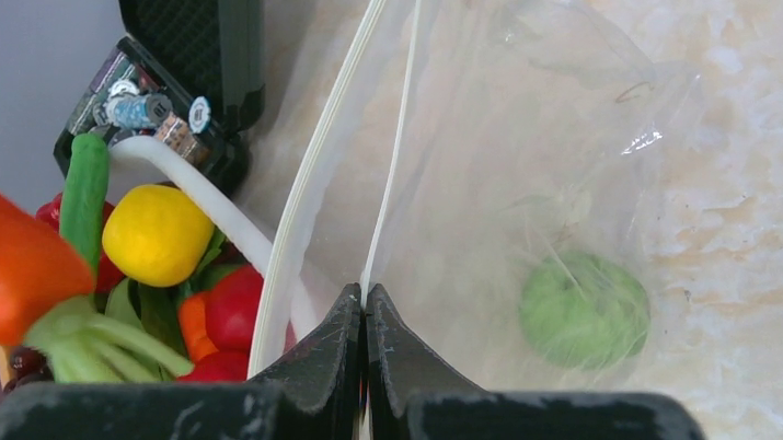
How much jaw opening does the yellow lemon at column 157, row 228 require? Measure in centimeters.
About 7.4 centimeters
Which is farther from the spot the photo was taken from, the red pepper at column 221, row 366 or the long green pod at column 89, row 168?
The long green pod
From the yellow lemon at column 157, row 228, how far is the long green pod at column 89, row 168? Measure in centimeters.
About 10.2 centimeters
